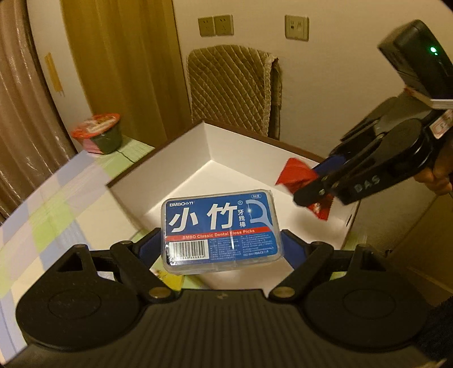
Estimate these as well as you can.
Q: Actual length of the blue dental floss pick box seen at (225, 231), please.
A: about 8.0 cm
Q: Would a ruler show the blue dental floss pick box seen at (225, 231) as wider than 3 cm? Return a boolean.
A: true
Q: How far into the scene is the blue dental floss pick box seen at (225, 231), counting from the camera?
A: about 13.8 cm
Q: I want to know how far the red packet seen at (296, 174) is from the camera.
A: about 18.0 cm
